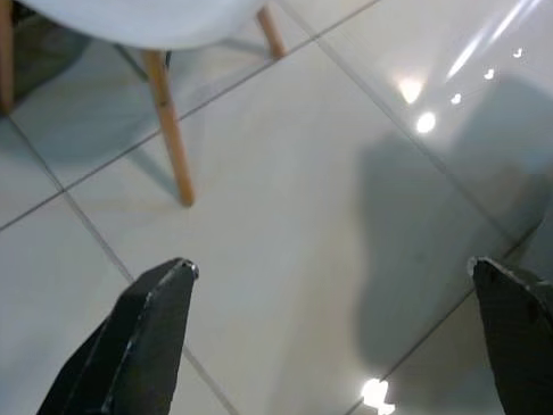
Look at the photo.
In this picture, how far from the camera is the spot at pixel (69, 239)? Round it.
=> 81 cm
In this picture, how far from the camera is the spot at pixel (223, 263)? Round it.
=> 81 cm
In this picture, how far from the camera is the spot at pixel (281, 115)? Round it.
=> 91 cm
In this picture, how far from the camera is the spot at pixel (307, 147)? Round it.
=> 90 cm
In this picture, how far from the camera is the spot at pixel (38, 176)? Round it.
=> 84 cm
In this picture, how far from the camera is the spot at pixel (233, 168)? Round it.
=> 87 cm
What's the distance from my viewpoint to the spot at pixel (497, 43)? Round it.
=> 103 cm
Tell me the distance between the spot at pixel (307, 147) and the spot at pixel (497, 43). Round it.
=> 53 cm
